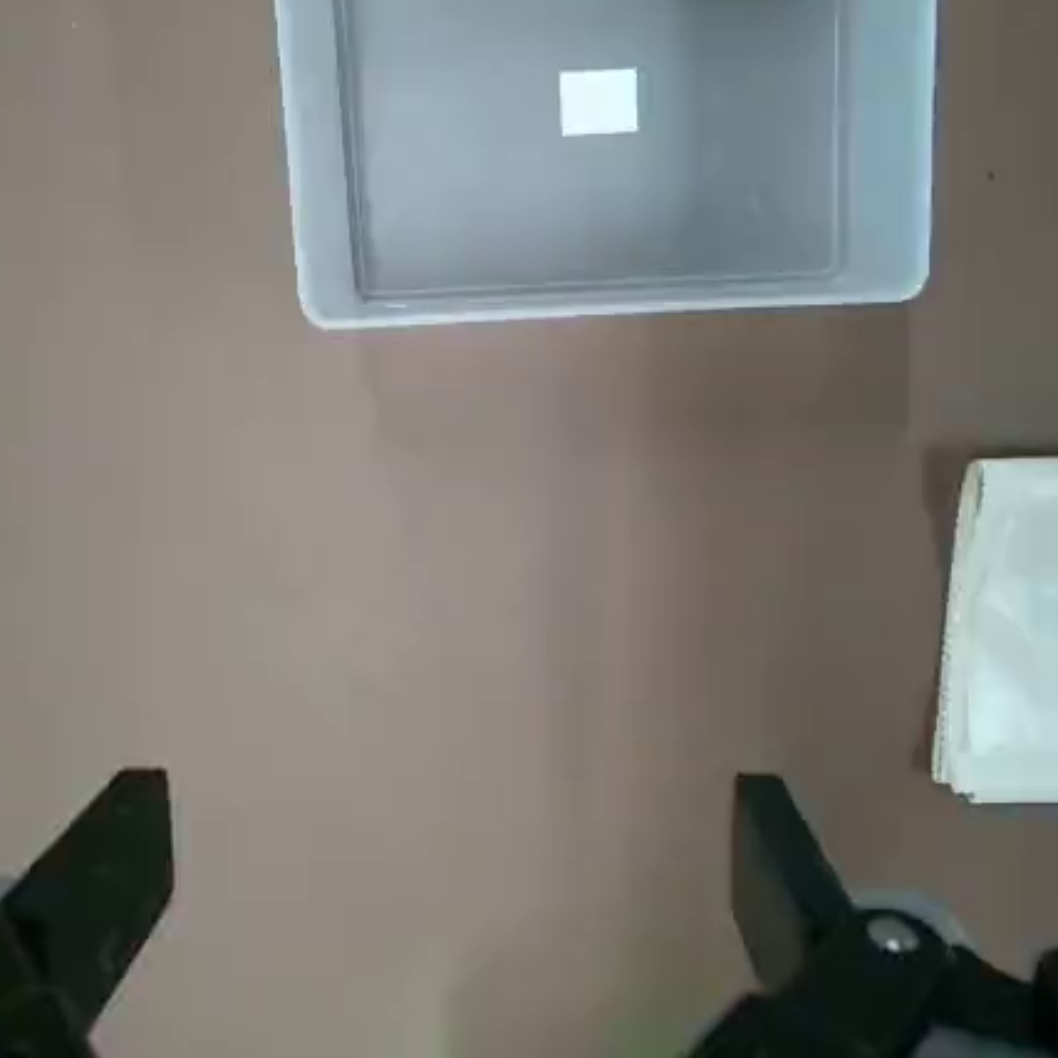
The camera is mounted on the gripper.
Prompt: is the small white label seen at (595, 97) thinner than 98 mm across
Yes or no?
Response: yes

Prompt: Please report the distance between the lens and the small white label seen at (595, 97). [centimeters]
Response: 56.9

